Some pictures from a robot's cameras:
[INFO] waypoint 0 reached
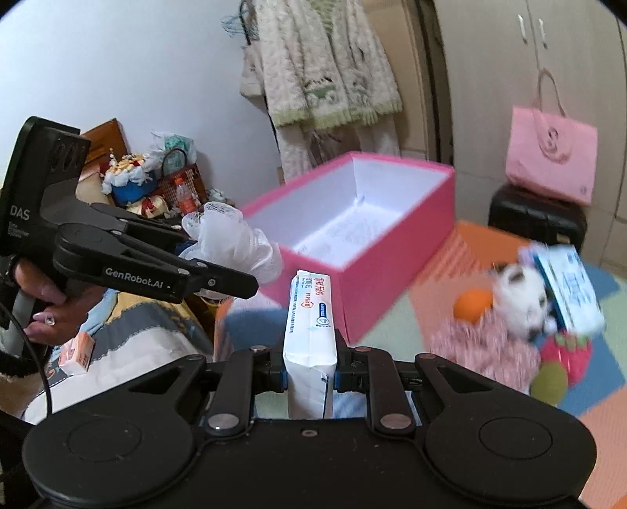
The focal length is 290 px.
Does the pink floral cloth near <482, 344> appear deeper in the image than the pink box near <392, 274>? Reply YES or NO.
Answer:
NO
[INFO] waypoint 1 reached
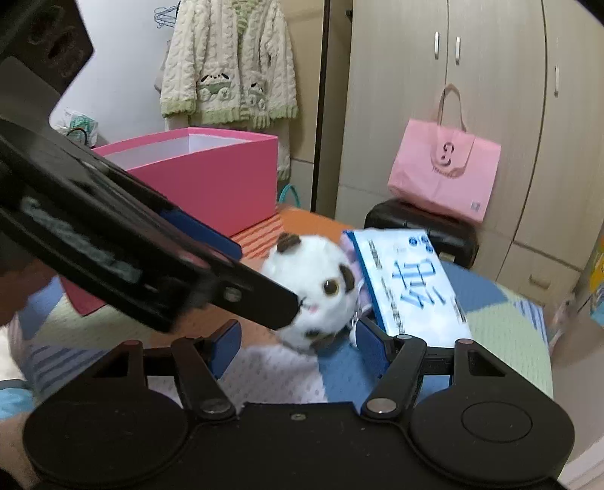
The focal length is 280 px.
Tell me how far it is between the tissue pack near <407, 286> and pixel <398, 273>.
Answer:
approx 1.3 cm
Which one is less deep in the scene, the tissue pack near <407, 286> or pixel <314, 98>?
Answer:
Looks like the tissue pack near <407, 286>.
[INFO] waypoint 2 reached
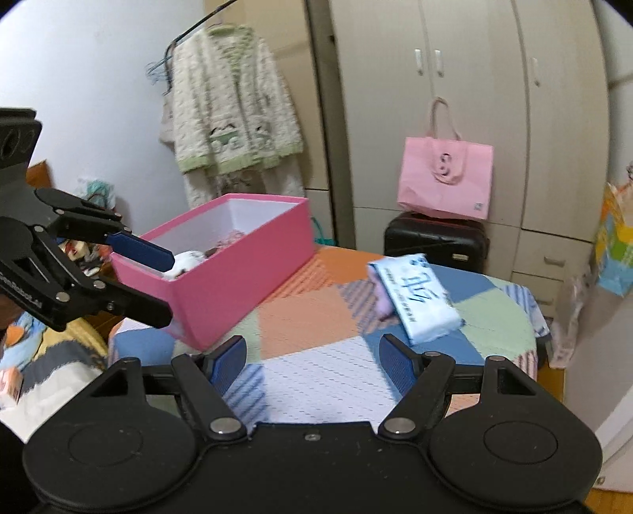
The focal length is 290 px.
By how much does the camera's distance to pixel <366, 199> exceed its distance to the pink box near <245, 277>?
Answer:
Pixel <366, 199> is 78.7 cm farther back.
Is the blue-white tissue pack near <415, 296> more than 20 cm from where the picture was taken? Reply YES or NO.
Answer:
YES
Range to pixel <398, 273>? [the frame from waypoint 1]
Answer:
Looks like 20.6 cm.
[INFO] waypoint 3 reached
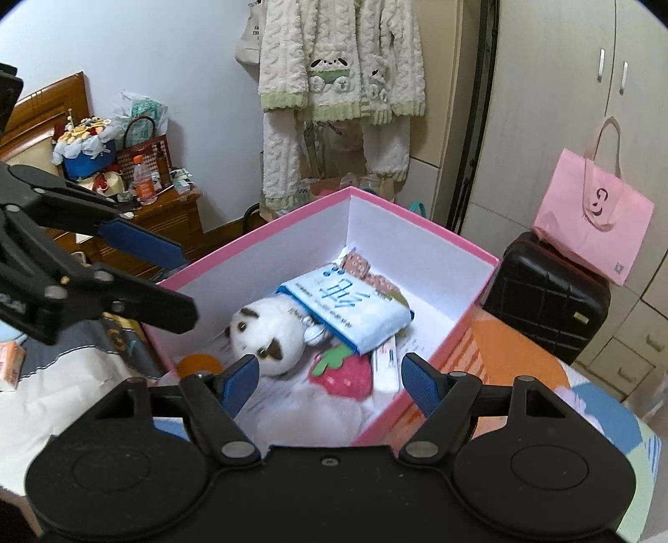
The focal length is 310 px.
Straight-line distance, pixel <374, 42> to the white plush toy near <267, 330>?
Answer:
My estimate is 92.5 cm.
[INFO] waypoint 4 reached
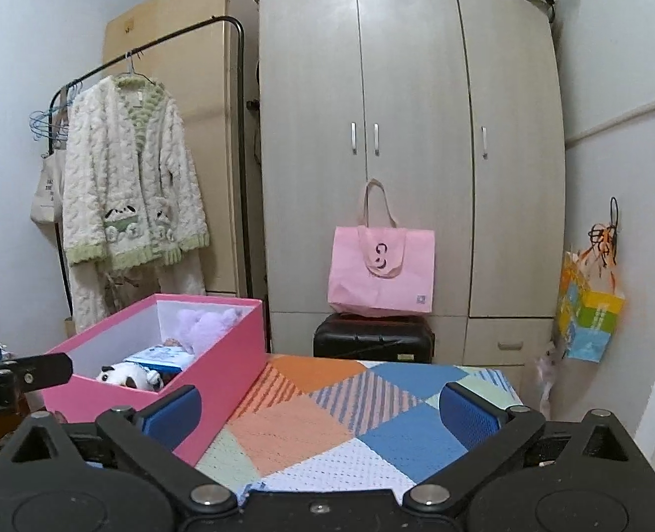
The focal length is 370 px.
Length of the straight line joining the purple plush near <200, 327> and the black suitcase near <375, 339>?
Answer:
Best guess: 67.8 cm.
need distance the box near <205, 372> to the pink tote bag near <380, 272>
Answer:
Somewhere around 79.7 cm.
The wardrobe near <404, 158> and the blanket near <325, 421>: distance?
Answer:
That's roughly 93.6 cm.
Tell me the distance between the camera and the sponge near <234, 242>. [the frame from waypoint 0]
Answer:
Around 19.2 cm.
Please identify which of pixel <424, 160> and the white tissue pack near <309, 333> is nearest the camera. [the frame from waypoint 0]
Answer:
Closer: the white tissue pack near <309, 333>
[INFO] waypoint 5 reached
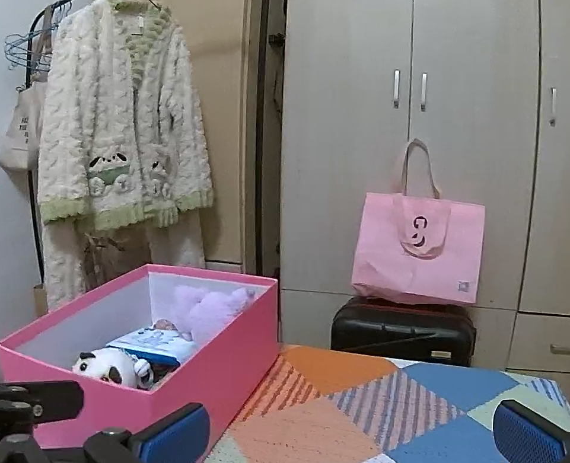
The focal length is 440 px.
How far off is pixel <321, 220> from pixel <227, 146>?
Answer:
Around 41.6 cm.
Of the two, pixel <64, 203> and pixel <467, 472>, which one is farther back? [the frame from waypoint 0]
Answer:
Pixel <64, 203> is more distant.
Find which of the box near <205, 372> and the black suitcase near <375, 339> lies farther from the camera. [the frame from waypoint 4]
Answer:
I think the black suitcase.
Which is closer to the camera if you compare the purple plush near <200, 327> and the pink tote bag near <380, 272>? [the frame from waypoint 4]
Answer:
Closer: the purple plush
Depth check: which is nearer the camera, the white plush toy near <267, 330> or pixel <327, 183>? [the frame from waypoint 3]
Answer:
It looks like the white plush toy near <267, 330> is nearer.
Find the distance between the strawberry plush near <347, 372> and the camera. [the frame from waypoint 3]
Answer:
Around 27.1 cm.
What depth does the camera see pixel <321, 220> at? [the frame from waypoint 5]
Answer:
I'd say 124.6 cm.
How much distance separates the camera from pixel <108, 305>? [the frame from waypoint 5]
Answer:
It's about 53.1 cm away.
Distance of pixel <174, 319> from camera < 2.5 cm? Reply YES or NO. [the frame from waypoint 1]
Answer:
NO
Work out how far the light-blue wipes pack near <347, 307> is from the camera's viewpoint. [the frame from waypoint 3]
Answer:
Roughly 29.9 cm.
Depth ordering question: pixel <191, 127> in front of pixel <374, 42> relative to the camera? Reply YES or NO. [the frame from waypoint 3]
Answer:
NO
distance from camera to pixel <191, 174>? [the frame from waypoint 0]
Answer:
Roughly 122.1 cm from the viewpoint.
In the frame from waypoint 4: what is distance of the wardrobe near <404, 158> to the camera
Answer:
114.6 cm, roughly.
